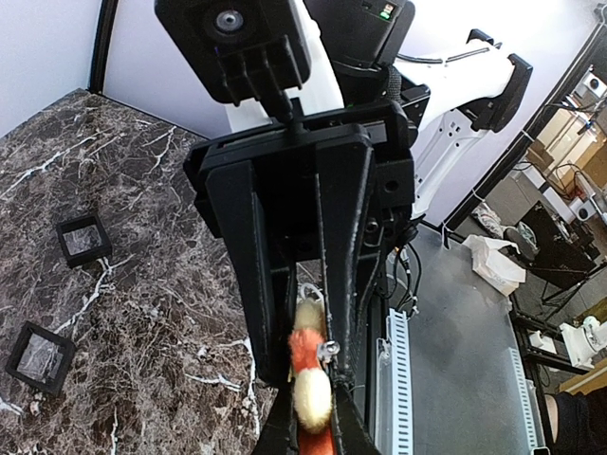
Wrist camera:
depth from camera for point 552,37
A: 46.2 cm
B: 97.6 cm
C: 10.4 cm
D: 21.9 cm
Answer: A
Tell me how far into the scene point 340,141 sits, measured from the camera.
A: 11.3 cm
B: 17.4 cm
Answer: A
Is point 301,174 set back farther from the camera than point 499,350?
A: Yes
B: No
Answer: B
